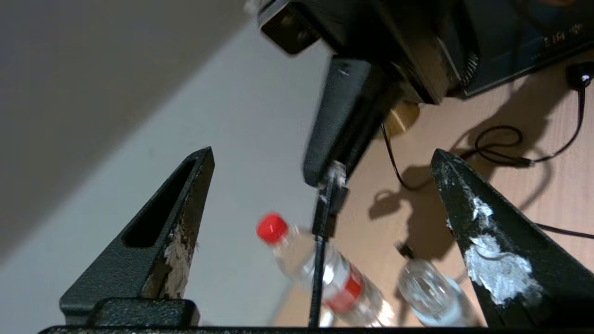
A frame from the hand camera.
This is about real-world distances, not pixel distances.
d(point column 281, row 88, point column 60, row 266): 43 cm
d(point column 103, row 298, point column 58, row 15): 45 cm
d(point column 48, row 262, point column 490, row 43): 72 cm
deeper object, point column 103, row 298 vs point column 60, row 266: Point column 60, row 266
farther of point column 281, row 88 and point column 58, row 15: Point column 281, row 88
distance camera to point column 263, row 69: 56 cm
